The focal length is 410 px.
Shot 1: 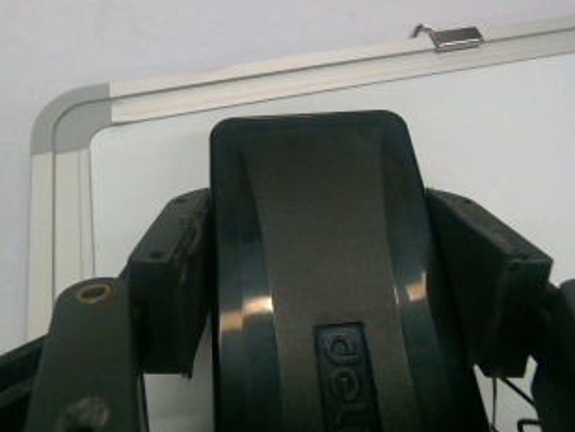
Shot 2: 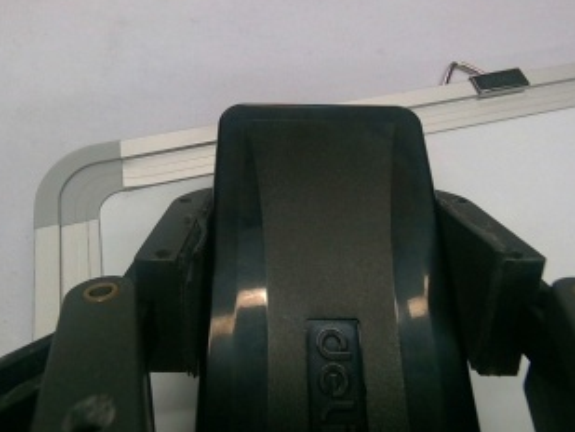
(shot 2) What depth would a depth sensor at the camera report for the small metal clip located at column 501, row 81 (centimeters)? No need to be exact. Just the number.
14

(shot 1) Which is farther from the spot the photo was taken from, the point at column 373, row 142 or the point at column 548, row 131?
point at column 548, row 131

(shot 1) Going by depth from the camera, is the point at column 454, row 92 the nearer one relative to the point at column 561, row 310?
no

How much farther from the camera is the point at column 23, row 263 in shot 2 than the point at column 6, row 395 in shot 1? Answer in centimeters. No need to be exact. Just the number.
6

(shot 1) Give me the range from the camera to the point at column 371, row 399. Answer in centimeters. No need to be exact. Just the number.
7

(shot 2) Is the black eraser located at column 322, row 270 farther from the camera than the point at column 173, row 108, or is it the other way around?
point at column 173, row 108

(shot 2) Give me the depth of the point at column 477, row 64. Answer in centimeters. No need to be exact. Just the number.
16

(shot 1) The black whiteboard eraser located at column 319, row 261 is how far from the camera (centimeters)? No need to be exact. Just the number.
8

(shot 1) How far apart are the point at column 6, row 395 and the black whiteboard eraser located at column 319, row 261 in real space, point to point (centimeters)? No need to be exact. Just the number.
6

